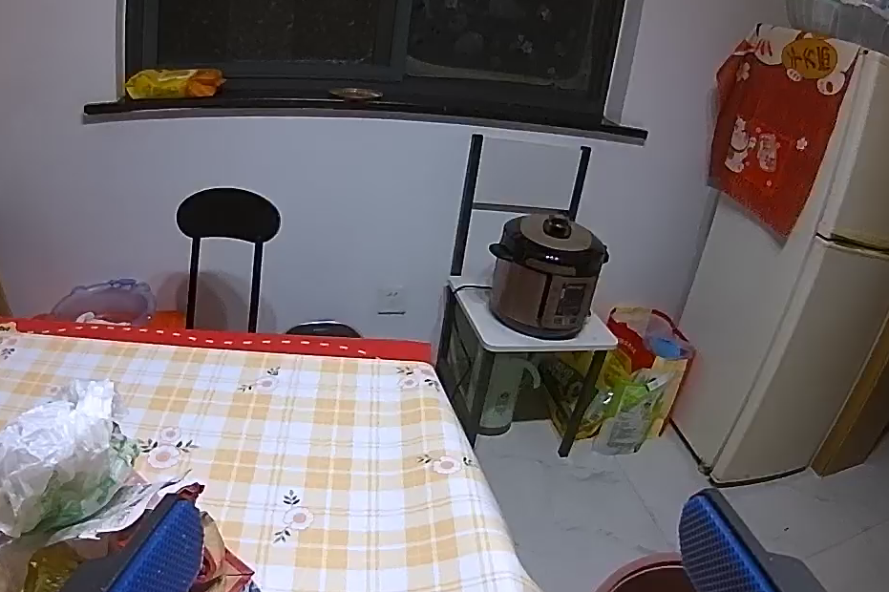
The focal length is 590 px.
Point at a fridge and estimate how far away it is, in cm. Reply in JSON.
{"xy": [780, 323], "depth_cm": 139.9}
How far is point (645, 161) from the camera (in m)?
1.70
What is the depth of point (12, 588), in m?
0.37
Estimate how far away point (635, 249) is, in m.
1.86
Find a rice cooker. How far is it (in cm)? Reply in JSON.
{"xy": [552, 263], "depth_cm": 137.1}
